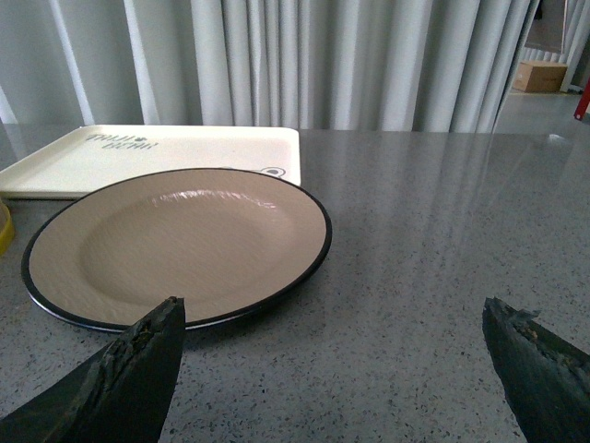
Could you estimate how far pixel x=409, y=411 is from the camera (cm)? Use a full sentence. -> The camera is separated from pixel x=409, y=411 by 20.9 cm.
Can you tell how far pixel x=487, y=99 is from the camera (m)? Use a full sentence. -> In camera coordinates, pixel x=487, y=99 has a depth of 0.681 m.
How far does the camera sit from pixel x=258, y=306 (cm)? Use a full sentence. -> Relative to the camera, pixel x=258, y=306 sits at a depth of 22.0 cm.
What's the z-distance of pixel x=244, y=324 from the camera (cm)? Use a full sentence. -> The camera is separated from pixel x=244, y=324 by 26.5 cm.
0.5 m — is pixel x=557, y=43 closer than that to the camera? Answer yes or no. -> no
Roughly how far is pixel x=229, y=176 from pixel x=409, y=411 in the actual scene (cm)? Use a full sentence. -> Between pixel x=229, y=176 and pixel x=409, y=411, the distance is 26.6 cm.
